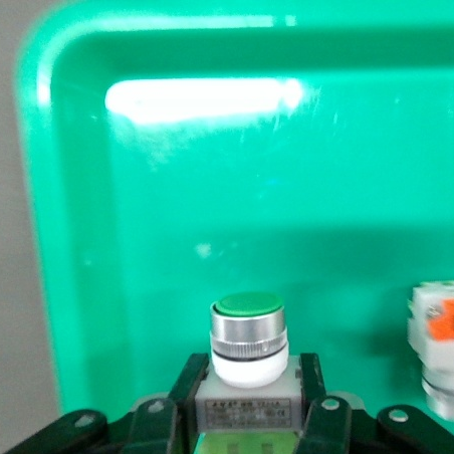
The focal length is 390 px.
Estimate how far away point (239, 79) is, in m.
0.183
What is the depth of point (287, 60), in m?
0.176
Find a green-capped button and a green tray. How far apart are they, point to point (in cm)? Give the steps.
Green-capped button: at (243, 303), depth ≈ 14.2 cm
Green tray: at (332, 156), depth ≈ 19.0 cm
Difference across the image ≈ 7.6 cm
Depth difference = 19.0 − 14.2 = 4.8 cm
Distance = √(difference across the image² + depth difference²) = √(7.6² + 4.8²) = 9.0 cm
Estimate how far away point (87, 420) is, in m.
0.109
